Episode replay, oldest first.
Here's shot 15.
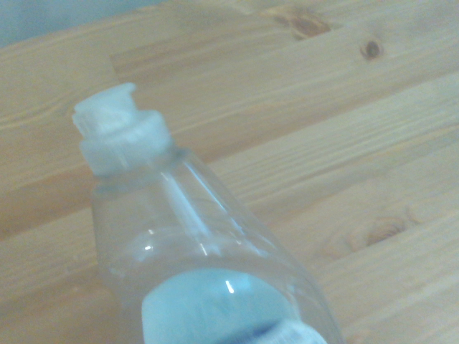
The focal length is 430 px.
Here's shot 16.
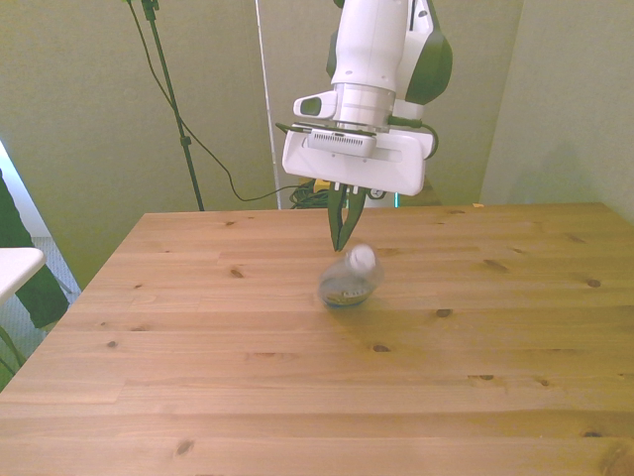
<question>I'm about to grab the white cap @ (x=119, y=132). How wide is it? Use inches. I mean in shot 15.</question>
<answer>Somewhere near 2.7 inches.</answer>
